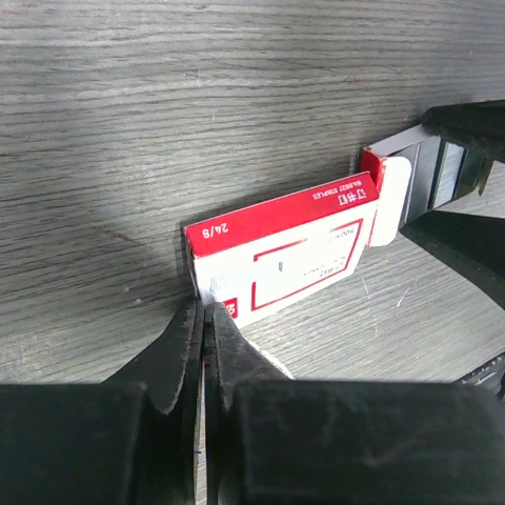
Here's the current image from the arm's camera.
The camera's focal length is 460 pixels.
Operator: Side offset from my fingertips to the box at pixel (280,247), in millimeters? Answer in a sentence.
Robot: The sideways correction needed to align the end effector with the box at pixel (280,247) is 26 mm to the right.
